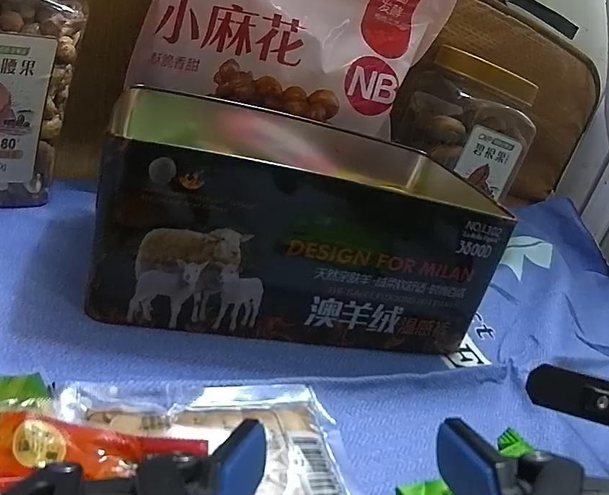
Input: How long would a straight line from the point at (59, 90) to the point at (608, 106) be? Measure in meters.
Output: 0.581 meters.
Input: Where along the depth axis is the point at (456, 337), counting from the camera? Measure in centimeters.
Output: 28.6 centimeters.
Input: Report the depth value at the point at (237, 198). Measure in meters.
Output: 0.219 meters.
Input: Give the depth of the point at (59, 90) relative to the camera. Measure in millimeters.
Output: 289 millimeters.
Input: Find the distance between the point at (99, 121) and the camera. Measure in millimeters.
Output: 371 millimeters.
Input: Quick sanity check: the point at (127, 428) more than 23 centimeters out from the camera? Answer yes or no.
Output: No.
